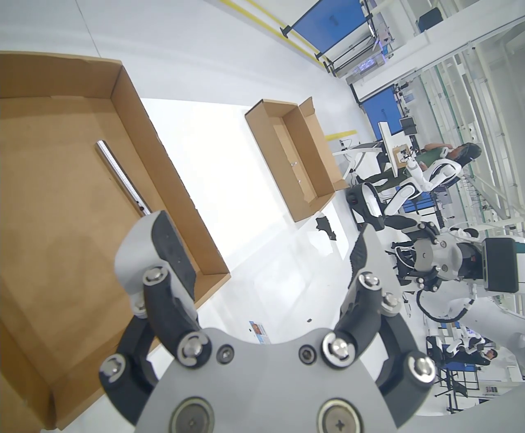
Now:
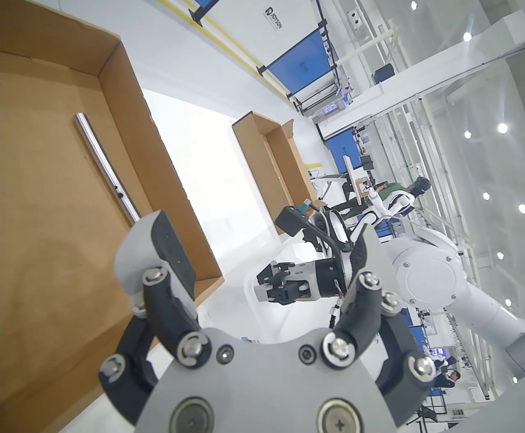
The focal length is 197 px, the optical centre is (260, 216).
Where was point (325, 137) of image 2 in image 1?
[360, 98]
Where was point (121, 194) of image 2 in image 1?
[142, 207]
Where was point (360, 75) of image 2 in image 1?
[403, 22]
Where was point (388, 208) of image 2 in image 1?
[429, 179]
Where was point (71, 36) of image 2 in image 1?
[78, 73]
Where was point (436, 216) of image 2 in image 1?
[488, 185]
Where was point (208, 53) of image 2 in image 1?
[226, 22]
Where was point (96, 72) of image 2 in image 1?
[108, 96]
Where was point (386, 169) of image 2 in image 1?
[433, 131]
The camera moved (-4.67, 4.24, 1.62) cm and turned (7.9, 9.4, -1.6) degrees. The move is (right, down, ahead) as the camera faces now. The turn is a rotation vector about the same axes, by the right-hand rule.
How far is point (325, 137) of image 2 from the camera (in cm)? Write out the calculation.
Match in image 1: (360, 98)
Lens distortion: small
With the camera's turn undone = (360, 98) rotated by (-7.9, -9.4, 1.6) degrees = (320, 140)
Parallax in x = 320 − 325 = -5 px, too small to triangulate
Estimated depth ≈ 453.2 cm
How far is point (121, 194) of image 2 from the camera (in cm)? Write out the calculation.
Match in image 1: (142, 207)
Lens distortion: small
With the camera's turn undone = (142, 207) rotated by (-7.9, -9.4, 1.6) degrees = (92, 231)
Parallax in y = 231 − 194 = 37 px
Pixels from centre = 231 − 216 = 15 px
Depth = (focal length × move down − pixels from centre × move ahead) / parallax = (197 × 4.24 − 15 × 1.62) / 37 = (835.28 − 24.3) / 37 = 810.98 / 37 = 21.9 cm
